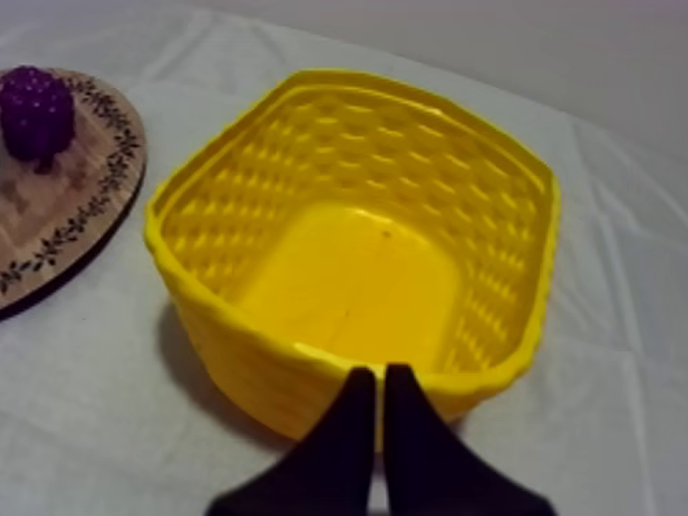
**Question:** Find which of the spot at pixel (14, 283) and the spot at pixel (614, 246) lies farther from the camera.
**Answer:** The spot at pixel (614, 246)

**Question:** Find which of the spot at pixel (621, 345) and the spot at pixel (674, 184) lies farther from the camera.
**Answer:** The spot at pixel (674, 184)

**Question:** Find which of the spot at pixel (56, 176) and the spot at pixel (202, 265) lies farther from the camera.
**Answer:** The spot at pixel (56, 176)

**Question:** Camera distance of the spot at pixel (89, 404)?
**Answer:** About 10.0in

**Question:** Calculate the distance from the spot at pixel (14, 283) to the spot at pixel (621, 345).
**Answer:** About 16.5in

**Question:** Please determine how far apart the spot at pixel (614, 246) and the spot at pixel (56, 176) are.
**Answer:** About 18.5in

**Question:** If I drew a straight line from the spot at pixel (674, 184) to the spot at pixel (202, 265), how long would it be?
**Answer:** About 22.0in

